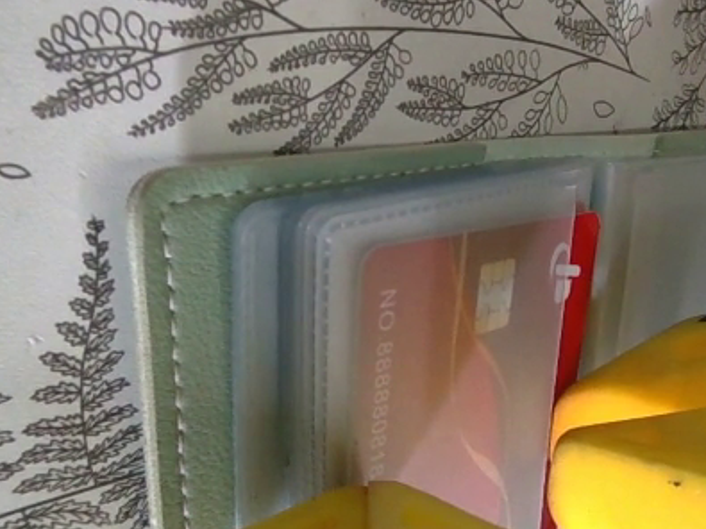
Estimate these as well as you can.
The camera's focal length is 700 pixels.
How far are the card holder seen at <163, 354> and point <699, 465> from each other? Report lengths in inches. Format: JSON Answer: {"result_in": 2.7}
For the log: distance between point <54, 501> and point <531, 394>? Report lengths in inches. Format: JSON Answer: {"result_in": 2.9}
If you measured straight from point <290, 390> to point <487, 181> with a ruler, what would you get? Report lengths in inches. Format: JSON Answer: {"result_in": 1.6}
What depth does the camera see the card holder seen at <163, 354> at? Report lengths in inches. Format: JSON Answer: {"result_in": 3.3}
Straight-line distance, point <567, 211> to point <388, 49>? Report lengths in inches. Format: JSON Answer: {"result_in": 1.6}
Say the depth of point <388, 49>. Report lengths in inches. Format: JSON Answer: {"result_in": 3.8}
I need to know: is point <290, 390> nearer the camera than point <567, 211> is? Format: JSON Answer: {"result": true}
